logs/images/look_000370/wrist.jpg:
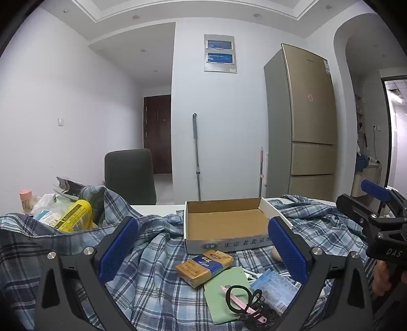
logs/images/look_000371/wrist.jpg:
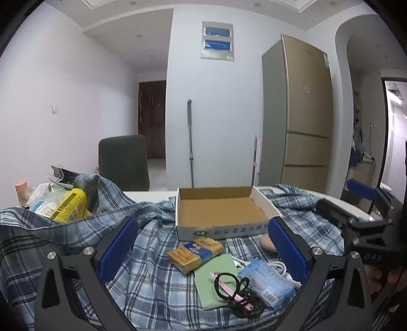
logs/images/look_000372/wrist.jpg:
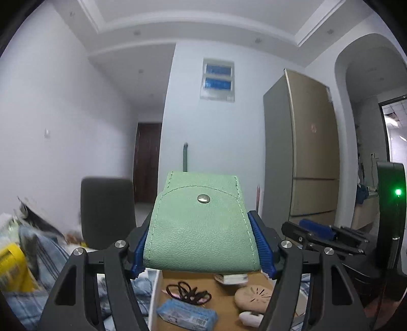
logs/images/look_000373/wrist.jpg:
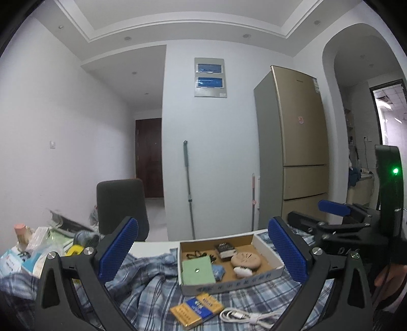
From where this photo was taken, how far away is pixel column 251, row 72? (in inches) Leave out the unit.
57.1
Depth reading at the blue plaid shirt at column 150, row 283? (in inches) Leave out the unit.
10.3
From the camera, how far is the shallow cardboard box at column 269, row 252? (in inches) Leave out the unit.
14.0
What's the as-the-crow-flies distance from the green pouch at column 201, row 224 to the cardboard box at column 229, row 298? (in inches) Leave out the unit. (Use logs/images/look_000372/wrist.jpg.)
9.4
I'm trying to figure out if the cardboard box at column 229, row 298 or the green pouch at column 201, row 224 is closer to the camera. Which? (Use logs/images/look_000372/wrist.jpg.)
green pouch
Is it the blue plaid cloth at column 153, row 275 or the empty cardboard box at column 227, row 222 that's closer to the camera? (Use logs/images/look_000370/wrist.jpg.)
blue plaid cloth
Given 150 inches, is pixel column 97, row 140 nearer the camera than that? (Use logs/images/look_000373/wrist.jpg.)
yes
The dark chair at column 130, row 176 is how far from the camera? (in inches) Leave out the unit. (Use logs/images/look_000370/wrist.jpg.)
39.7
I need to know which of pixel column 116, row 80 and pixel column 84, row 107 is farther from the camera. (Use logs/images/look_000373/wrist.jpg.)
pixel column 116, row 80
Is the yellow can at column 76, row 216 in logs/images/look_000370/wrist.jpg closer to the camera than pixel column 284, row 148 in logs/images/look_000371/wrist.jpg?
yes
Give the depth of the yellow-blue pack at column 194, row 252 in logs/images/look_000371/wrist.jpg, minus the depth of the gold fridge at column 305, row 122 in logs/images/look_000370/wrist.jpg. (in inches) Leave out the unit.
-27.4
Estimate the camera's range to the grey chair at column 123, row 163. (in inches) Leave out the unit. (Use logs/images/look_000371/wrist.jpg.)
39.1
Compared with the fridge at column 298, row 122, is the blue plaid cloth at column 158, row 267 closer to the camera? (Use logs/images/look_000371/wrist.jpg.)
yes
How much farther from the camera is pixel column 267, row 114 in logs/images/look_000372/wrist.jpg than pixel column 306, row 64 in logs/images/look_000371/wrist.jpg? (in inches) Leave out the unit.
19.0
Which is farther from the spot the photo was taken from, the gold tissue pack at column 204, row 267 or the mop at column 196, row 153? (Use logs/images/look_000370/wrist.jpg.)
mop
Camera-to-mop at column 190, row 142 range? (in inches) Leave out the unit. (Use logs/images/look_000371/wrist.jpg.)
57.5
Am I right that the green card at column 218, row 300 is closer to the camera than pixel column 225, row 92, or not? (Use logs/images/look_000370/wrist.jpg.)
yes
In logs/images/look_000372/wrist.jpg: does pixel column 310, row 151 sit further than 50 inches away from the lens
no
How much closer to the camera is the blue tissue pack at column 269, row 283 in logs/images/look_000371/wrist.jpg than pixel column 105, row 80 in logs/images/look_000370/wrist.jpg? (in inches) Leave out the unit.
68.6
